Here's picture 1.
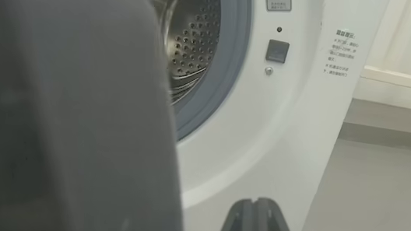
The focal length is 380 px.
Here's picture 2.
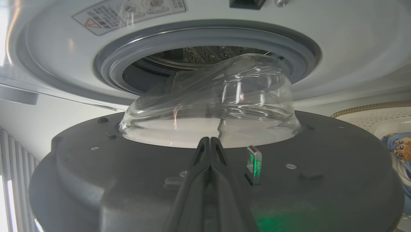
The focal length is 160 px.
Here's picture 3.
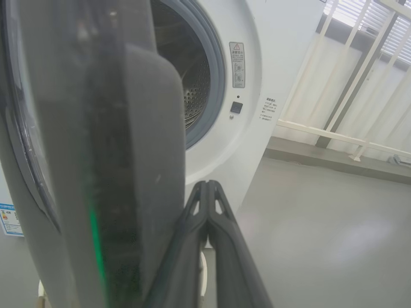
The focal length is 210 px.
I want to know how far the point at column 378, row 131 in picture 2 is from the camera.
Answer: 396 mm from the camera.
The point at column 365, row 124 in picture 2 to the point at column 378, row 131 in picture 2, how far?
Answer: Estimated: 46 mm.
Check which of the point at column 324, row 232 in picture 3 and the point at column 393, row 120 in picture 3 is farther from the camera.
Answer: My answer is the point at column 393, row 120 in picture 3.
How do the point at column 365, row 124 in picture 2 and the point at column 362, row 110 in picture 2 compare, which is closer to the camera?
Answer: Going with the point at column 362, row 110 in picture 2.
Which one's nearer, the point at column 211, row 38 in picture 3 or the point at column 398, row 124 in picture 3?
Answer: The point at column 211, row 38 in picture 3, I think.
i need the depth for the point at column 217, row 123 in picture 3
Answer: Around 451 mm.
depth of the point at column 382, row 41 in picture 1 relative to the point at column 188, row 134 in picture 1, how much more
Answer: Just about 799 mm.
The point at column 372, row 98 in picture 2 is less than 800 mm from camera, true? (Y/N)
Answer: Y
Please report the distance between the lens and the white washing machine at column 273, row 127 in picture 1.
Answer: The camera is 429 mm from the white washing machine at column 273, row 127 in picture 1.
